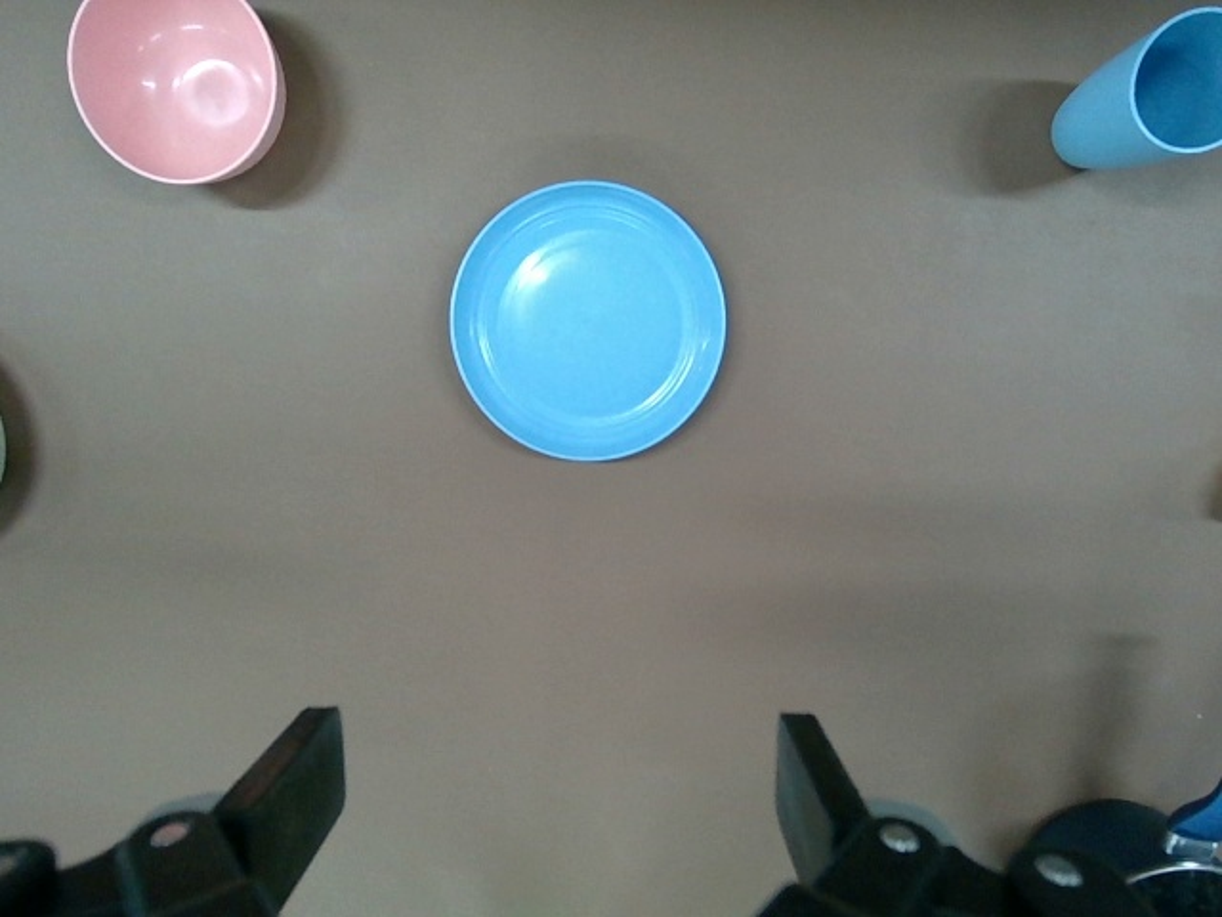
Determine the physical width of the blue plate at (587,306). Measure in mm. Reply in plain English. Answer: Around 199mm, I'd say.
Compute the depth of the blue plate at (587,306) in camera coordinates. Measure in mm. Reply in plain English. Answer: 546mm from the camera.
